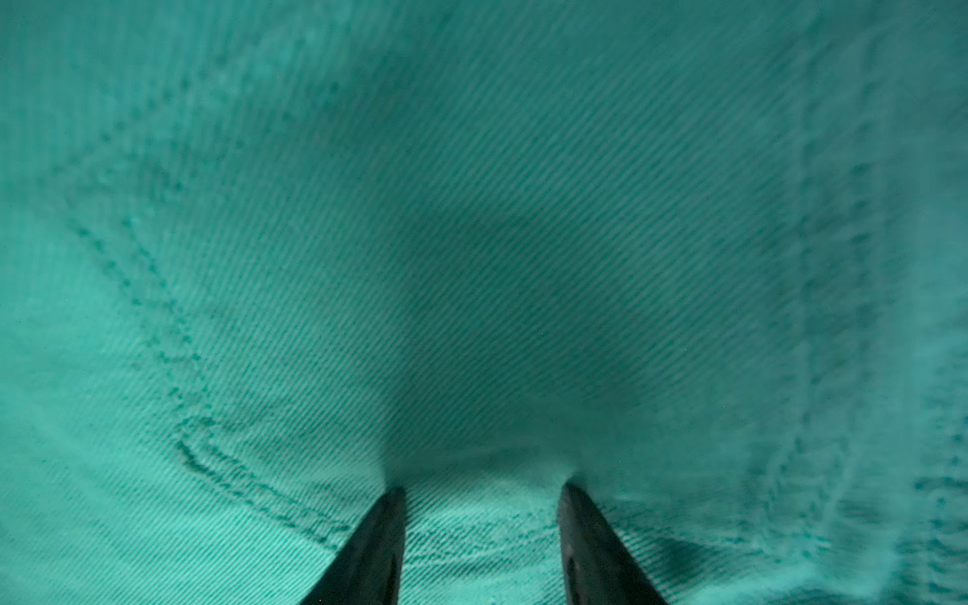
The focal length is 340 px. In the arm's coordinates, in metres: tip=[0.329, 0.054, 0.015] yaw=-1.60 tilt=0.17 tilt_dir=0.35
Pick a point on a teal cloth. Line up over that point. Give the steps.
Teal cloth: pixel (469, 253)
Going straight down, the gripper lands at: (481, 498)
Error right in the image ≈ -0.003 m
Error up in the image ≈ 0.065 m
Image right, in the arm's axes = (cos(yaw), sin(yaw)) = (cos(-1.60), sin(-1.60)) = (-0.029, -1.000)
Image up, in the arm's axes = (-sin(yaw), cos(yaw)) = (1.000, -0.029)
Move = error right * image right + error up * image up = -0.003 * (-0.029, -1.000) + 0.065 * (1.000, -0.029) = (0.065, 0.001) m
New position = tip + move = (0.329, 0.054) + (0.065, 0.001) = (0.394, 0.055) m
Length of the move = sqrt(0.065^2 + 0.001^2) = 0.065 m
Lined up already (within 0.02 m)? 0.065 >= 0.02, so no
